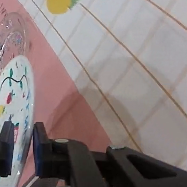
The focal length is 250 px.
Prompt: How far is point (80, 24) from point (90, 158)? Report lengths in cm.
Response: Roughly 22.3 cm

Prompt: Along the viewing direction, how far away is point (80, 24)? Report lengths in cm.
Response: Roughly 28.6 cm

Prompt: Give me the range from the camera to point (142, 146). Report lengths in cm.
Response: Roughly 21.1 cm

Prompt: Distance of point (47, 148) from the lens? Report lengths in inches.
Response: Roughly 3.9 in

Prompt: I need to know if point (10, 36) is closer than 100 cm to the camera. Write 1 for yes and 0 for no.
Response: 1

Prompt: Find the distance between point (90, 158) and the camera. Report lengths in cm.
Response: Roughly 8.7 cm

